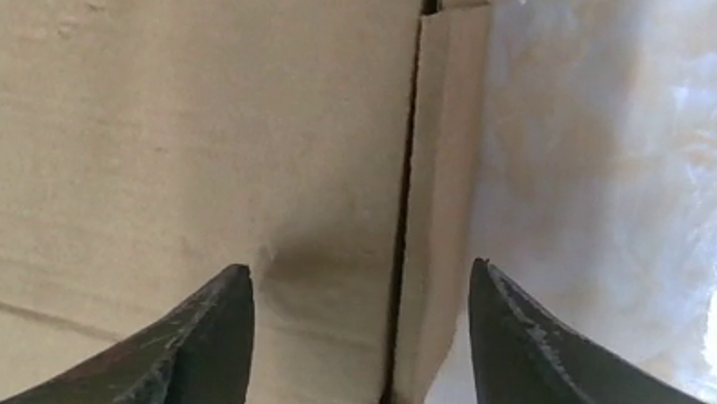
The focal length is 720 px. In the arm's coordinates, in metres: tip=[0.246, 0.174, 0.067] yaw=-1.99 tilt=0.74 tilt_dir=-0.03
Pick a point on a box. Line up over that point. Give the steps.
Box: pixel (59, 131)
Going straight down, the gripper lands at: (362, 279)
Offset right in the picture ≈ -0.076 m
Offset up in the picture ≈ 0.028 m
Picture right, in the arm's axes = (cos(yaw), sin(yaw)) = (cos(-1.99), sin(-1.99)) = (-0.407, -0.913)
Picture up, in the arm's axes = (-sin(yaw), cos(yaw)) = (0.913, -0.407)
Move = offset right * picture right + offset up * picture up = -0.076 * (-0.407, -0.913) + 0.028 * (0.913, -0.407) = (0.056, 0.058) m
Goal = tip + move = (0.246, 0.174) + (0.056, 0.058) = (0.302, 0.232) m
Length of the move = sqrt(0.056^2 + 0.058^2) = 0.081 m
Lined up to begin with (within 0.02 m)? 0.081 >= 0.02, so no
